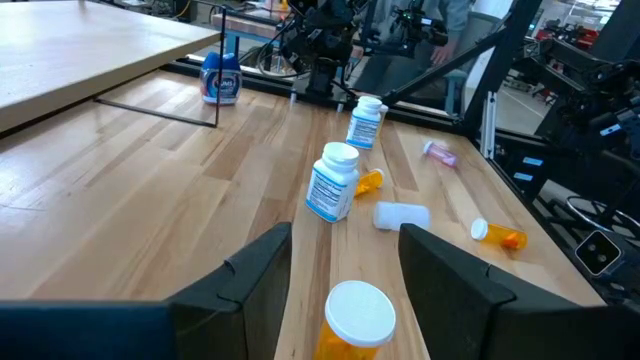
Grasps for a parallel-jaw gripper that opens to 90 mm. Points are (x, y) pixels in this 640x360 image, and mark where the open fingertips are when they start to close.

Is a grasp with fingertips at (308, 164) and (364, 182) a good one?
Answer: Yes

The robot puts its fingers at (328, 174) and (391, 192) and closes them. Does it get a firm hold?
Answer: No

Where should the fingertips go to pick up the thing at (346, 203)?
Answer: [[301, 173], [368, 175]]

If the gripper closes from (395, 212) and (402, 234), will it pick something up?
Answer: Yes

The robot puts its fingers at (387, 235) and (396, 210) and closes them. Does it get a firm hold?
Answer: Yes

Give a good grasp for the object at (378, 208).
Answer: [[364, 218], [432, 230]]

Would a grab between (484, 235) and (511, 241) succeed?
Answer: No

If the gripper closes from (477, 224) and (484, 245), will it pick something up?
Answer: Yes

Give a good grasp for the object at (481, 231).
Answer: [[465, 232], [530, 245]]

